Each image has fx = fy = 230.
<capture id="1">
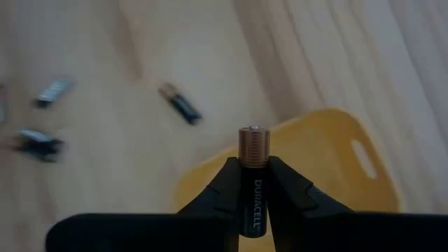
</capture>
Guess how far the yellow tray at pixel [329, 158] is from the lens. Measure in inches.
Approximately 8.4 in

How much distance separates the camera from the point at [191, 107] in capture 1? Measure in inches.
Approximately 8.9 in

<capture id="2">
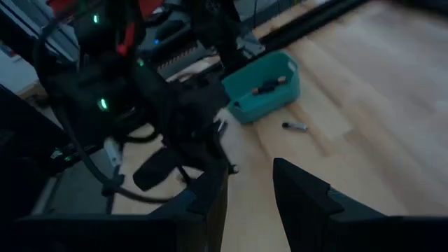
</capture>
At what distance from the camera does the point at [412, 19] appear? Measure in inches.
Approximately 17.1 in

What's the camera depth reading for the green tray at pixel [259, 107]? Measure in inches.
Approximately 16.5 in

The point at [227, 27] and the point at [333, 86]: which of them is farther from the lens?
The point at [227, 27]

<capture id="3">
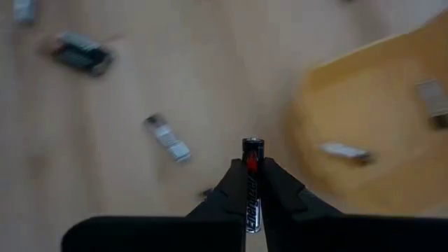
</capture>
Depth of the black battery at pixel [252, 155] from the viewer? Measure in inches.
Approximately 3.8 in

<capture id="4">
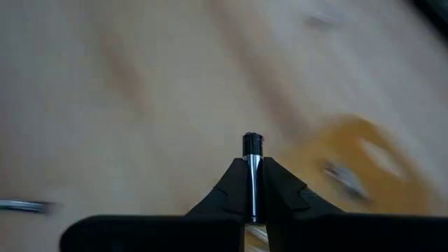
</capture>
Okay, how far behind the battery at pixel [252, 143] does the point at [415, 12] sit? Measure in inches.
Approximately 8.3 in

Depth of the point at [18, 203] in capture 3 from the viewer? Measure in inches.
Approximately 6.4 in

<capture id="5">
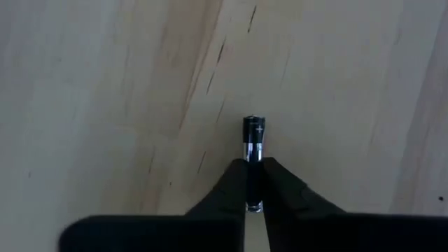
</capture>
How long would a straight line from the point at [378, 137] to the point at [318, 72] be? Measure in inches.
Approximately 1.4 in

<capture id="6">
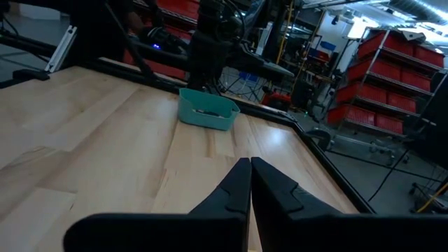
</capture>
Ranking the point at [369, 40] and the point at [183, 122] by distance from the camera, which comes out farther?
The point at [369, 40]

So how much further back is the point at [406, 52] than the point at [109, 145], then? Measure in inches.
Approximately 111.5 in

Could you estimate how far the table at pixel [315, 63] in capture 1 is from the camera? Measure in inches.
Approximately 8.8 in

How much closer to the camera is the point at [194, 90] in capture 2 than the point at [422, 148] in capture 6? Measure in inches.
121.9 in

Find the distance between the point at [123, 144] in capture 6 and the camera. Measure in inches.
Approximately 15.6 in

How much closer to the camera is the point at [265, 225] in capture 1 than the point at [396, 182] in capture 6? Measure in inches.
112.7 in

